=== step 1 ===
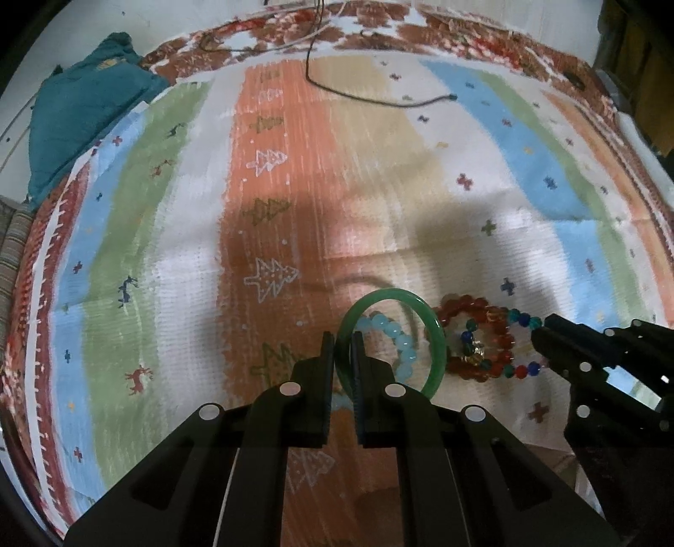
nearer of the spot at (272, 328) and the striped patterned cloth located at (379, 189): spot at (272, 328)
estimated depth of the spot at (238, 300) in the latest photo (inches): 7.1
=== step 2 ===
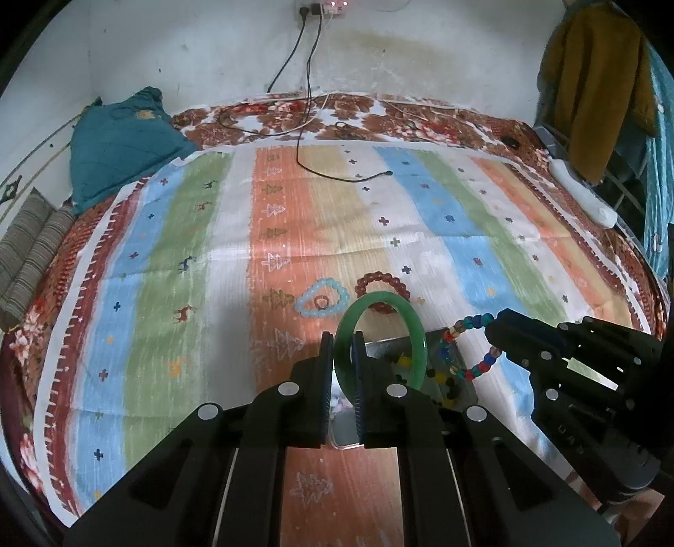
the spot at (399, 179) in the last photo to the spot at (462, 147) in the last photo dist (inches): 17.4
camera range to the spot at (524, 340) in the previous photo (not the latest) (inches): 6.8
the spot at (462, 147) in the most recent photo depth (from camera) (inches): 30.2
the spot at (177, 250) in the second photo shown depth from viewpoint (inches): 14.3
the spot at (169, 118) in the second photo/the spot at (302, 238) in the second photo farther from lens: spot at (169, 118) in the second photo
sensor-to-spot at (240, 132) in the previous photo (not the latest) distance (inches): 9.9
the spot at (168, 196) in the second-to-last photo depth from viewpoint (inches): 8.6
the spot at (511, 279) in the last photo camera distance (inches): 15.5
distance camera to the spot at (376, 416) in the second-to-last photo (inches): 2.7
